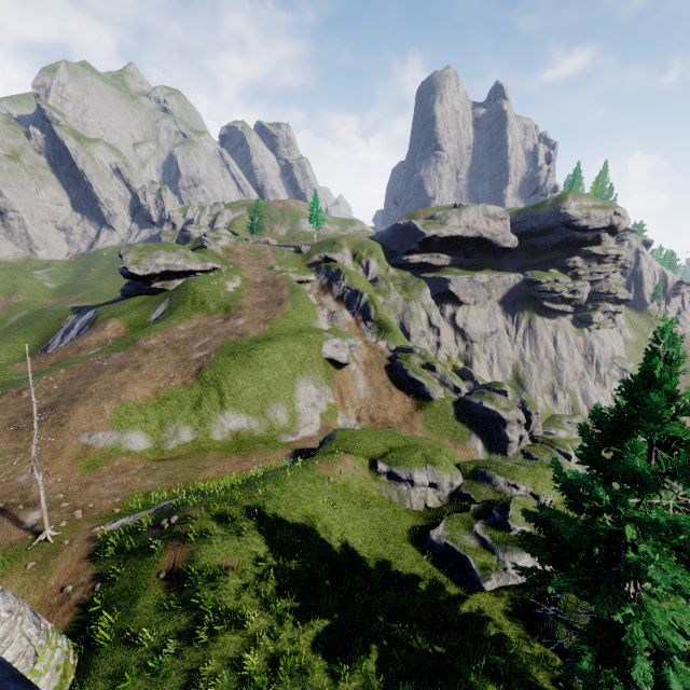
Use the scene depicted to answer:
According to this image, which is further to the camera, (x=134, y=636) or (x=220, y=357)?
(x=220, y=357)

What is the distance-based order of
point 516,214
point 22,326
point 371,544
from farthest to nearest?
point 516,214, point 22,326, point 371,544

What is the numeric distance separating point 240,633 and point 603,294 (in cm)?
8405

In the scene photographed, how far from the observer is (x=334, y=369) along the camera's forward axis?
34.6 meters

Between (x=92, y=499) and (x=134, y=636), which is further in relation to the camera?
(x=92, y=499)

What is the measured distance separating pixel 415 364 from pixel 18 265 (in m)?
91.1

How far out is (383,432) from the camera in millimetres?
24391

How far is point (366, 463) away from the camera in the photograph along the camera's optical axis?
21969 millimetres

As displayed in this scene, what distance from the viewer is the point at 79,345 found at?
38.0m

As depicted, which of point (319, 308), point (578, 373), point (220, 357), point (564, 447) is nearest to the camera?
point (220, 357)

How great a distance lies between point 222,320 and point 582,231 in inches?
2617

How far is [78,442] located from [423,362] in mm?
31103

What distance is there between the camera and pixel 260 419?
92.6ft

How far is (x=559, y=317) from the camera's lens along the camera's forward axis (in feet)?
233

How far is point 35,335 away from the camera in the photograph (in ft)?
176

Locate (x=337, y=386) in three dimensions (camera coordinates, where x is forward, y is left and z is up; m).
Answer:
(34.47, 0.70, -4.15)

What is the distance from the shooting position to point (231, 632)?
11.2 metres

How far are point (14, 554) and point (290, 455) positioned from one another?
1481 centimetres

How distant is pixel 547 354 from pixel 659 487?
66892 mm

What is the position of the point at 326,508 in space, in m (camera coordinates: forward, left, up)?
(16.69, 0.91, -7.90)

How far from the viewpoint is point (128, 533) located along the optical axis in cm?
1539

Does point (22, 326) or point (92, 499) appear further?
point (22, 326)

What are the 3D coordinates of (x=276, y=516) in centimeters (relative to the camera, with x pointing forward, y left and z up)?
(1507, 299, -751)
